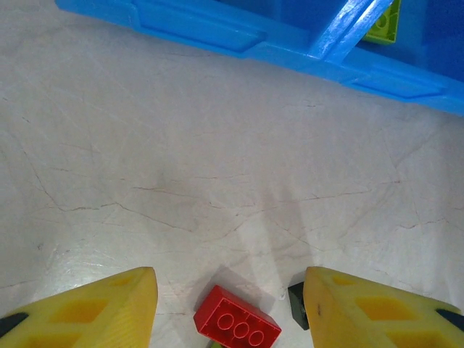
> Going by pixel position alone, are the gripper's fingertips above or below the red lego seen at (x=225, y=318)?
above
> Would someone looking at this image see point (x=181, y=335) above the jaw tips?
no
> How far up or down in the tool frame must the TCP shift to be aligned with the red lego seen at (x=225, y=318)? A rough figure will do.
5 inches down
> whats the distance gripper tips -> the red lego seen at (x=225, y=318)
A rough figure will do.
6 inches
